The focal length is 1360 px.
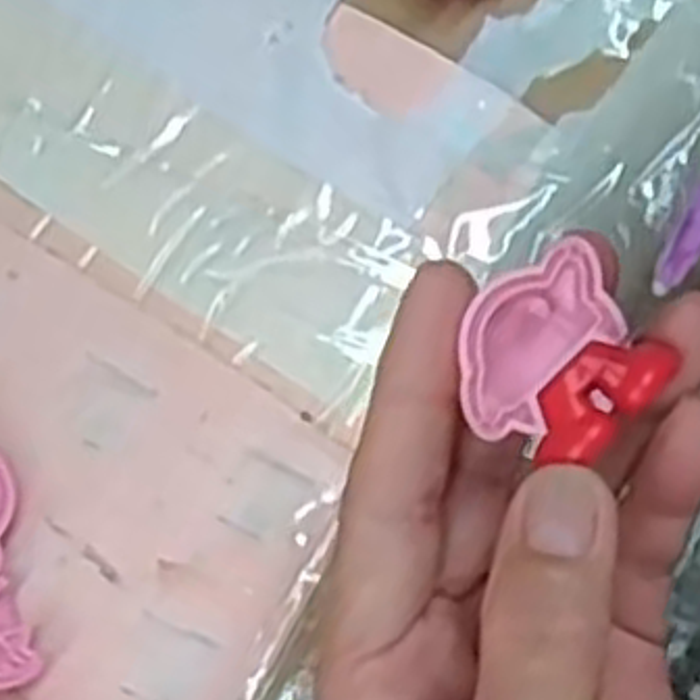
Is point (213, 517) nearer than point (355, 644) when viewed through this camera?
No

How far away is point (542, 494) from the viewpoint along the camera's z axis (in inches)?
8.76

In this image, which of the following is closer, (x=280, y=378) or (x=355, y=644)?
(x=355, y=644)

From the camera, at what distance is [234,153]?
1.079 feet

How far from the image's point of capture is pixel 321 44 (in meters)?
0.336

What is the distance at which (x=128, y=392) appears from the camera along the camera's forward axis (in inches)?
12.44

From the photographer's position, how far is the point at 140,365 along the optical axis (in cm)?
31.7

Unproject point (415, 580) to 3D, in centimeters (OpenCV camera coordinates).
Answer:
(1.2, 4.1, 23.9)

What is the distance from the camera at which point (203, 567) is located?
304mm

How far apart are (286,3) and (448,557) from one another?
0.503ft

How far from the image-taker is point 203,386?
0.315 m

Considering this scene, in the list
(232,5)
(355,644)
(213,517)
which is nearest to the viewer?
(355,644)

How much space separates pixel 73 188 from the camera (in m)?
0.330

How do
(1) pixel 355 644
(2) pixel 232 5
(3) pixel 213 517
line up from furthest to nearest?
1. (2) pixel 232 5
2. (3) pixel 213 517
3. (1) pixel 355 644

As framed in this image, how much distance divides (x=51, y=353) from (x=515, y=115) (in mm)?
124

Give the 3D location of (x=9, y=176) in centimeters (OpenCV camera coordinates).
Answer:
(-8.2, -4.1, 33.2)

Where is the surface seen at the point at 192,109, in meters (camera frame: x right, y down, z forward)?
(-0.038, -0.057, 0.332)

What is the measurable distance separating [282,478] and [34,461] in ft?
0.187

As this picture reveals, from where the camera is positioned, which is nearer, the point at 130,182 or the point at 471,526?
the point at 471,526

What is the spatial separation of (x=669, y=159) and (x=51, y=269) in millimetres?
149

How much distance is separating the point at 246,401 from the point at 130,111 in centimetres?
7.8

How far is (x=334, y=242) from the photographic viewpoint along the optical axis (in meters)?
0.320
